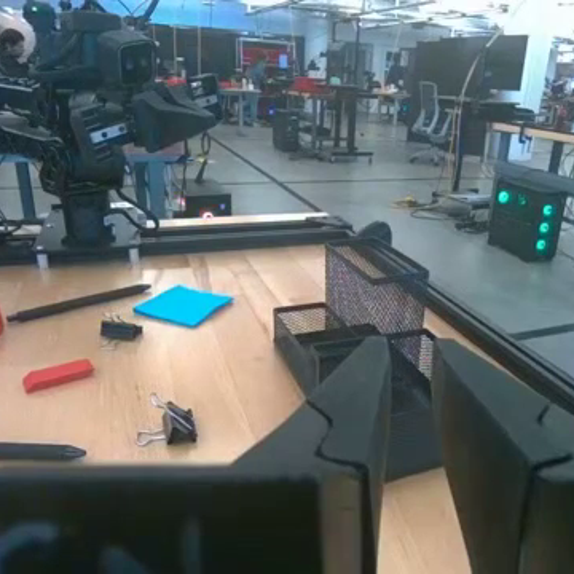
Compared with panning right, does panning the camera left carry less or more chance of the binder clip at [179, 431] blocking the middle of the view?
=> more
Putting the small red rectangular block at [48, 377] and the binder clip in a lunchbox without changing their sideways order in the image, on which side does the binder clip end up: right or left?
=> right
